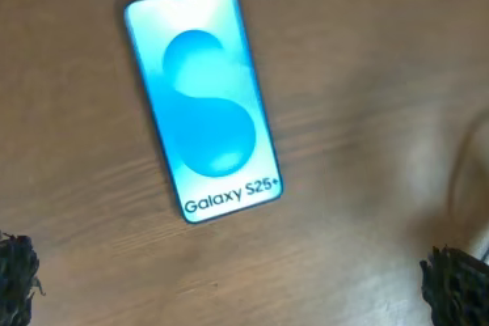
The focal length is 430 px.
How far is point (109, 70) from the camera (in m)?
0.288
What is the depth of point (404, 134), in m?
0.333
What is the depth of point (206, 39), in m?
0.289
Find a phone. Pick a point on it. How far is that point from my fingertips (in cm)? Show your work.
Where the fingertips would meet: pixel (234, 267), depth ~ 9.5 cm
Phone: pixel (184, 25), depth ~ 28.6 cm
Forward = object depth - fingertip depth = 28.6 - 9.5 = 19.1 cm
Right of the fingertips ~ -3.6 cm
Down from the fingertips ~ -9.5 cm
Distance = sqrt(forward**2 + right**2 + down**2) = sqrt(19.1**2 + (-3.6)**2 + (-9.5)**2) = 21.6 cm
